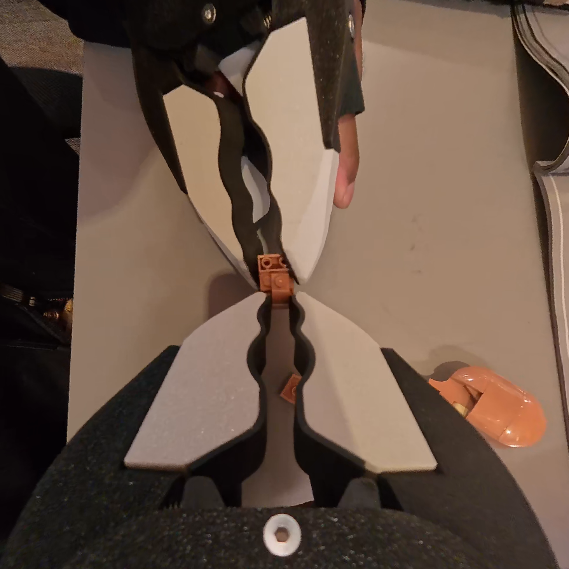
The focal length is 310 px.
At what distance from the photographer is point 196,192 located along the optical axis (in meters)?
0.149

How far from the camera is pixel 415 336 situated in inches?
7.65

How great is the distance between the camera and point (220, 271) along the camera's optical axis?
0.682 feet

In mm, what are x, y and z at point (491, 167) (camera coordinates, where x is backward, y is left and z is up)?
(-223, -139, 77)

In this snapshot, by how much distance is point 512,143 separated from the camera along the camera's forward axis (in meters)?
0.227

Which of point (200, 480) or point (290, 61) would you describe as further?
point (290, 61)

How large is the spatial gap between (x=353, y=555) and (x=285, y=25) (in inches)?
5.87

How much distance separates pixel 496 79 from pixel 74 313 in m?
0.330

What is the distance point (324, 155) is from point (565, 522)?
0.775ft

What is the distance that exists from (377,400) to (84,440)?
68 millimetres

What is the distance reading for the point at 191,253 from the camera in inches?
8.34

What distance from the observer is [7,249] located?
0.186 metres

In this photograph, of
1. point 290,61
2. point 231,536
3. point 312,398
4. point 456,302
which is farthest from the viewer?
point 456,302

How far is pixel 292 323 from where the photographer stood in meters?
0.122

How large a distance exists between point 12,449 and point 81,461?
0.584 feet

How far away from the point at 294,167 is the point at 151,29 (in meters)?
0.079

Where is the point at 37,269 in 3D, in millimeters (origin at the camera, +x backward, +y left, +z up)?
(-202, 158, 8)

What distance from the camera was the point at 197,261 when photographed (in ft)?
0.690

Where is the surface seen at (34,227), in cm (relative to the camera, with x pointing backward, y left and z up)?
(-20.8, 16.2, 3.5)

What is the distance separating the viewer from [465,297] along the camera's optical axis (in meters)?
0.200

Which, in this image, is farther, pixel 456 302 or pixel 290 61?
pixel 456 302

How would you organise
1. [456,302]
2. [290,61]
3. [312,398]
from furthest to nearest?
[456,302], [290,61], [312,398]
